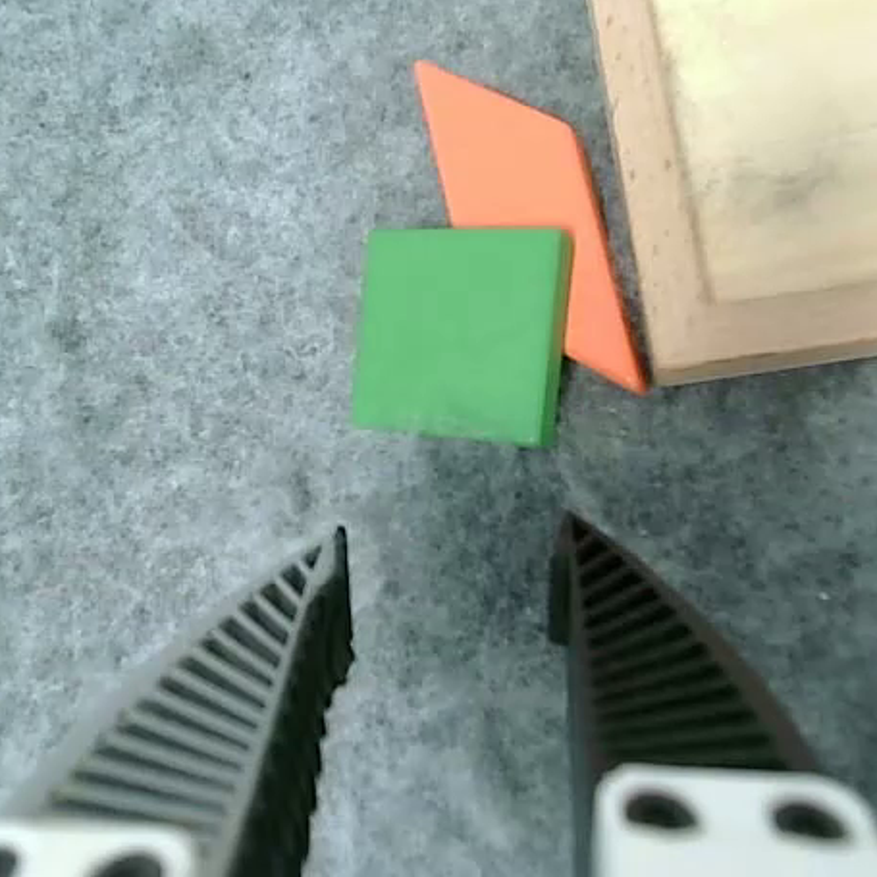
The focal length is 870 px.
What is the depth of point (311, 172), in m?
0.169
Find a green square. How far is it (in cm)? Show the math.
Location: (465, 303)
Edge pixels: (450, 437), (471, 230)
Size in pixels = √((471 − 450)² + (437 − 230)²) = 208 px
Physical size ≈ 3.5 cm
Depth = focal length × physical size ÷ size in pixels = 870 × 3.5 ÷ 208 = 14.6 cm
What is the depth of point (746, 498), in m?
0.137
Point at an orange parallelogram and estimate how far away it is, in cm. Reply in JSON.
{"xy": [511, 164], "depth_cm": 15.4}
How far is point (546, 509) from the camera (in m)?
0.144
